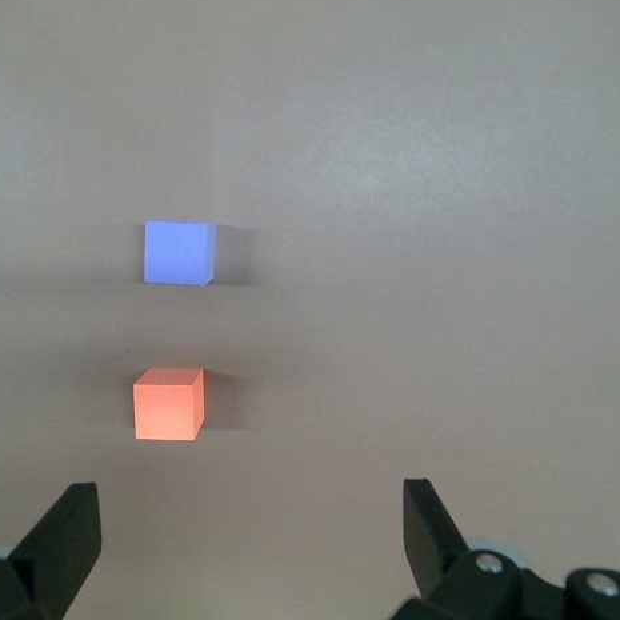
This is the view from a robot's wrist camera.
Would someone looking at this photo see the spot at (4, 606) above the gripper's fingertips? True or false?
False.
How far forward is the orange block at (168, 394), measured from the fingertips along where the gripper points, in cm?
Roughly 36.2 centimeters ahead of the tips.
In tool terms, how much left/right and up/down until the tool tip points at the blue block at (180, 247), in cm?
8.8 centimeters left and 7.3 centimeters up in the gripper's own frame.
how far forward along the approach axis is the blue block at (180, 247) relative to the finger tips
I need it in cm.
34.7 centimeters from the fingertips.
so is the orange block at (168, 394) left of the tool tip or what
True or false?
true
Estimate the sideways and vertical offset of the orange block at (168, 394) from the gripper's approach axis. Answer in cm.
The alignment correction needed for the orange block at (168, 394) in the gripper frame is 10.7 centimeters left and 7.7 centimeters down.
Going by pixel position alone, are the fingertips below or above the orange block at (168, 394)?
The fingertips appear below the orange block at (168, 394) in the image.
